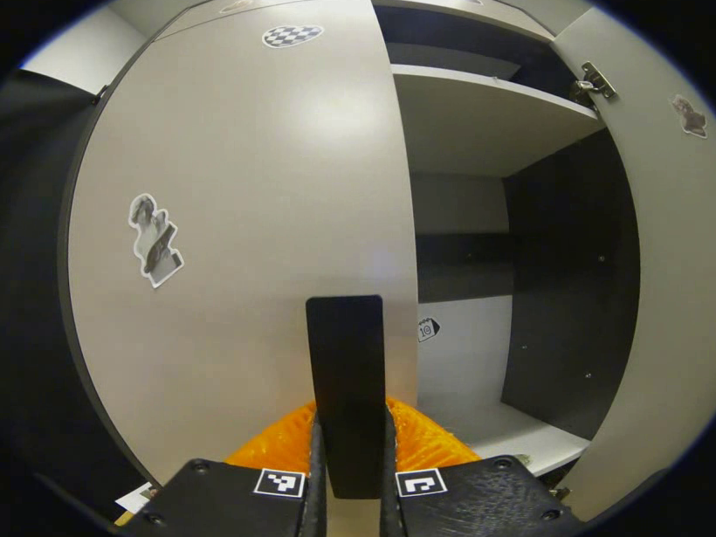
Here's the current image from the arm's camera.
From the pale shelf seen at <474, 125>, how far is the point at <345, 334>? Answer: around 0.274 m
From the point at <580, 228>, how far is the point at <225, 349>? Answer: around 0.373 m
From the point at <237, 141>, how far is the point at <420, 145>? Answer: around 0.234 m
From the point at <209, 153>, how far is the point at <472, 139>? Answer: around 0.278 m
